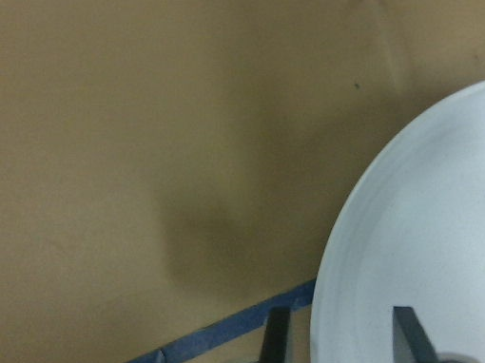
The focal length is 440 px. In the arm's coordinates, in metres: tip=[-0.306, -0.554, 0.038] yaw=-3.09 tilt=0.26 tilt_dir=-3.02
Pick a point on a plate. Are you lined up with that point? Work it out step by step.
Plate: pixel (472, 224)
Spot straight below the gripper: (328, 317)
Error right in the image ≈ 0.075 m
Error up in the image ≈ 0.030 m
Image right, in the arm's axes = (cos(yaw), sin(yaw)) = (cos(-3.09), sin(-3.09)) = (-0.999, -0.052)
Image up, in the arm's axes = (-sin(yaw), cos(yaw)) = (0.052, -0.999)
Move = error right · image right + error up · image up = 0.075 · (-0.999, -0.052) + 0.030 · (0.052, -0.999) = (-0.073, -0.034) m
Target = tip + move = (-0.306, -0.554) + (-0.073, -0.034) = (-0.379, -0.588) m
Length of the move = √((-0.073)² + (-0.034)²) = 0.081 m
Lined up (within 0.02 m)? 0.081 ≥ 0.02, so no
